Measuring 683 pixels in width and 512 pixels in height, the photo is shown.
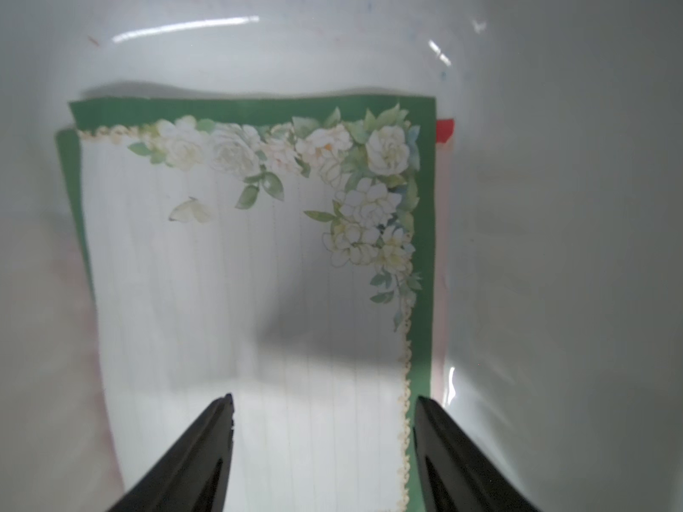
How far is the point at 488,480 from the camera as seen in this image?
67mm

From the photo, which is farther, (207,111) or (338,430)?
(338,430)

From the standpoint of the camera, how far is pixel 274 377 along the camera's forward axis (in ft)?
0.369

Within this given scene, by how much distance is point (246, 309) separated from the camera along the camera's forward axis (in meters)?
0.107

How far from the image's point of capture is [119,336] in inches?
4.12

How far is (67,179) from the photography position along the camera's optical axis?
9.1cm

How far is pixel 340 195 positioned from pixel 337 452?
98 millimetres

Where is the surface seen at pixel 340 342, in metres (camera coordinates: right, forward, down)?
(-0.001, 0.113, 0.031)

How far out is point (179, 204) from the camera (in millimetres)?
96

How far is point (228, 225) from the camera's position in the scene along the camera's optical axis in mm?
100

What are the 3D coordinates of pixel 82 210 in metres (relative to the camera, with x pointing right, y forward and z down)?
(-0.089, 0.094, -0.014)

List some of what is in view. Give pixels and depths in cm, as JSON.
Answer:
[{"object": "green-bordered stationery sheet", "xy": [249, 266], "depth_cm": 10.4}]

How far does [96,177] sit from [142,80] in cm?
3.4

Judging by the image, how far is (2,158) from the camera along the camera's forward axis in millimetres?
88

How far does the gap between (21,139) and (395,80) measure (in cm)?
12.5

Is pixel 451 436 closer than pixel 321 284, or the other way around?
pixel 451 436

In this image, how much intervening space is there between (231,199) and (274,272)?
2.9 centimetres

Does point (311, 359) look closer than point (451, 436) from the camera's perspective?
No
